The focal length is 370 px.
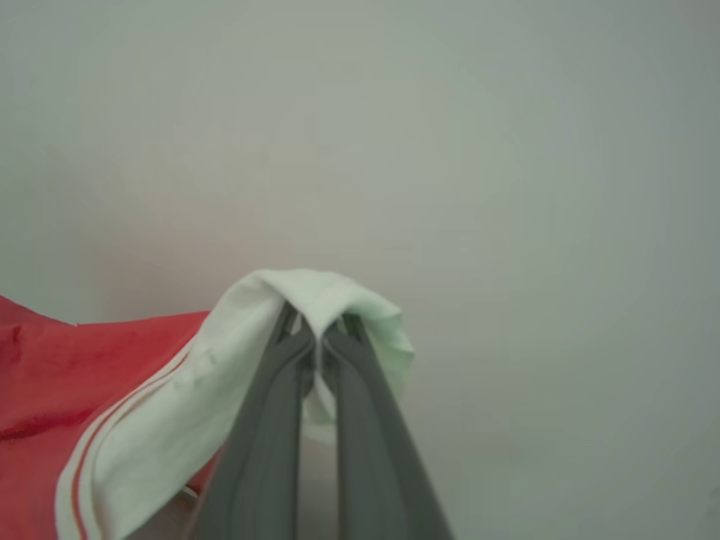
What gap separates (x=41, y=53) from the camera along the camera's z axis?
29.0cm

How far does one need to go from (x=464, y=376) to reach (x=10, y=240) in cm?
53.3

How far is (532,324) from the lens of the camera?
295 millimetres

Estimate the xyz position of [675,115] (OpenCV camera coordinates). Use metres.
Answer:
(0.185, -0.091, 0.229)

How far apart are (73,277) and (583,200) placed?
50.0 centimetres

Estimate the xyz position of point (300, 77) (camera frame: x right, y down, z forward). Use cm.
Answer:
(-4.3, -14.0, 26.0)

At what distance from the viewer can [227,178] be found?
11.76 inches

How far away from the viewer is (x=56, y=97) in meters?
0.302

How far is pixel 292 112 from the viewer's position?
0.270 metres

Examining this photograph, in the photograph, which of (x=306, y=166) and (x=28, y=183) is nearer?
(x=306, y=166)

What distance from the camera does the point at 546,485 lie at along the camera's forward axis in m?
0.351

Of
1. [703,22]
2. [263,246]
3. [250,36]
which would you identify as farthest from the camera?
[263,246]

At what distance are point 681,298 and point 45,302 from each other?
635 millimetres

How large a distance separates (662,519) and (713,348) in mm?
178

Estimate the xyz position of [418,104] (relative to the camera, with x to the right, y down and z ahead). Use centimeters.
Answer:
(3.9, -11.3, 25.3)

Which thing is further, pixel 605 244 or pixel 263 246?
pixel 263 246

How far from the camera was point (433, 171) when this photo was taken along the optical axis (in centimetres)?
26.8

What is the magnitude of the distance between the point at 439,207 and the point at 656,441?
25.7 cm

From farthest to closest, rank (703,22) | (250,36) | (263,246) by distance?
(263,246)
(250,36)
(703,22)

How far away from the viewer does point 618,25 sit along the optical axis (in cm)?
21.8

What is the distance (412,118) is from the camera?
0.842ft

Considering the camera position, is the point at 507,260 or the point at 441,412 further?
the point at 441,412

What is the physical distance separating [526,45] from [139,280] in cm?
38.9
